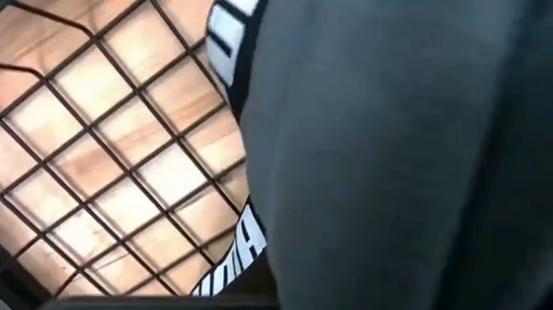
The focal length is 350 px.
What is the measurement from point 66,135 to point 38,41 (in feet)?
0.13

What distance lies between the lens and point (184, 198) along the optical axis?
0.546 ft

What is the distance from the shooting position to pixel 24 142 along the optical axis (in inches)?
6.22

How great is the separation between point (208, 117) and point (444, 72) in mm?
122

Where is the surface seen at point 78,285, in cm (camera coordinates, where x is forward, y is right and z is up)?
(18.3, -10.4, -6.9)

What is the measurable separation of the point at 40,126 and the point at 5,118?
0.01 m

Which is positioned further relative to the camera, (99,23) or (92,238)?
(92,238)

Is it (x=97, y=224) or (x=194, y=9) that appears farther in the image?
(x=97, y=224)

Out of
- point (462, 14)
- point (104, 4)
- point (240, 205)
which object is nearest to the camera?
point (462, 14)

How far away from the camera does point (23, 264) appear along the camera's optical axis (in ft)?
0.59

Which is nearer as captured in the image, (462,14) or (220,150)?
(462,14)

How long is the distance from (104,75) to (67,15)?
25mm

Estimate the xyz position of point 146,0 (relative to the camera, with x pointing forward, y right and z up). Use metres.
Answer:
(0.140, -0.051, 0.060)

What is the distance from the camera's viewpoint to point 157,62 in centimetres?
14.7

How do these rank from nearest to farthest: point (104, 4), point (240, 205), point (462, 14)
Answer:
point (462, 14) < point (104, 4) < point (240, 205)

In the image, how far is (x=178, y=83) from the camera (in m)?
0.15

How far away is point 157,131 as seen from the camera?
157 mm

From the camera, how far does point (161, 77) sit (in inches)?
5.88

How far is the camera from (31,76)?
14.9 cm

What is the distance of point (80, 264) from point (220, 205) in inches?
3.17

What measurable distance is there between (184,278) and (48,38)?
0.12 m

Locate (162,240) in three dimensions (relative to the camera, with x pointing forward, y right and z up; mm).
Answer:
(175, -57, -43)

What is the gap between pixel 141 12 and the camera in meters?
0.14
